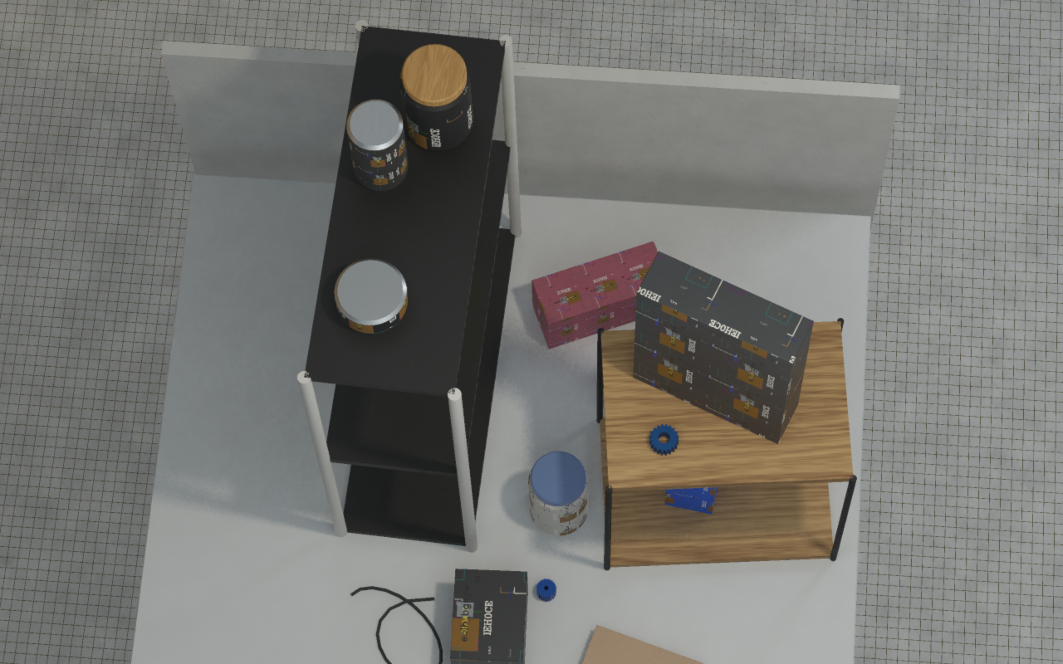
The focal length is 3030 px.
The distance from the camera to the point at x=489, y=626 is 4.0m.
Of the point at x=494, y=431 and the can at x=377, y=144, the lower depth value goes to the can at x=377, y=144.
The distance between the lens and the gear at x=546, y=590 is 4.0m.
The real-world distance between the jar at x=558, y=493 and the point at x=494, y=431 is approximately 0.2m.
The jar at x=558, y=493 lies at roughly 4.0m from the camera.
